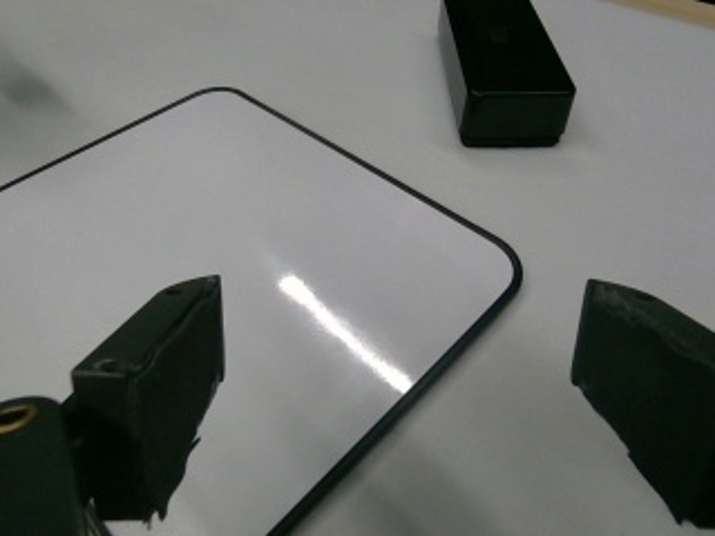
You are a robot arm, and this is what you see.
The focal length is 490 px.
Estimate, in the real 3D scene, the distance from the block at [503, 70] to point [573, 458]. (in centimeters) 17.2
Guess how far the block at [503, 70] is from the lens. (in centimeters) 22.8
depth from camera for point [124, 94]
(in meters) 0.280
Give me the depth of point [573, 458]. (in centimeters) 13.9
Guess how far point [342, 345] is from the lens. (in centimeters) 16.3
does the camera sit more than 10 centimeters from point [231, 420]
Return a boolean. true
